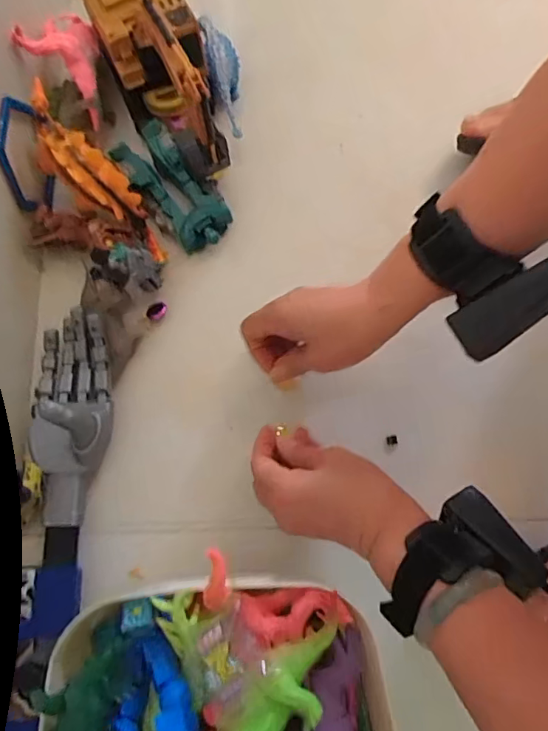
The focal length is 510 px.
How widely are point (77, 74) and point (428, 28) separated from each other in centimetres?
37.6

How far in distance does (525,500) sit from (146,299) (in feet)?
1.260

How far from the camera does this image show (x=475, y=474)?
1.477ft

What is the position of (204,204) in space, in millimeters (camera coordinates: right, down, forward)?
(-66, -153, 481)

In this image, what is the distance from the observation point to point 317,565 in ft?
1.294

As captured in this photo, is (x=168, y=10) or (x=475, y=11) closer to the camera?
(x=168, y=10)

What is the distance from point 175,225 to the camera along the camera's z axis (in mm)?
482

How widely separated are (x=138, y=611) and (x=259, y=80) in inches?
20.35

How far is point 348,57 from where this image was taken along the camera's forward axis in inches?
21.81

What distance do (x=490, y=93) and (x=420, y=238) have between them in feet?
0.992

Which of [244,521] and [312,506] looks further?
[244,521]

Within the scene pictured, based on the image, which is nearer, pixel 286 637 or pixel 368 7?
pixel 286 637

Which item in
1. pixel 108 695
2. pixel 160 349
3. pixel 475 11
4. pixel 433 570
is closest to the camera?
pixel 433 570

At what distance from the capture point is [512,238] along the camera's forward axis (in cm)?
29.3

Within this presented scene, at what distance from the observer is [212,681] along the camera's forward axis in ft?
0.915

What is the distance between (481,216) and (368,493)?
181 mm

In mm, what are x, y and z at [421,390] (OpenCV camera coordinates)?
(141, 24, 487)

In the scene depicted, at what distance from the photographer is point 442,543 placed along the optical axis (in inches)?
11.52

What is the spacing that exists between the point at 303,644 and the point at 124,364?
276mm

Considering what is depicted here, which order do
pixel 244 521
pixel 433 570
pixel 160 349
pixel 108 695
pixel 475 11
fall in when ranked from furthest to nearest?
pixel 475 11, pixel 160 349, pixel 244 521, pixel 108 695, pixel 433 570

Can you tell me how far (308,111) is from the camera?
536mm

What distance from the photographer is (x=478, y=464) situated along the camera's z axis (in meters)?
0.455

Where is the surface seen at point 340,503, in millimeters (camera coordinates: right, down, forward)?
(43, 89, 326)
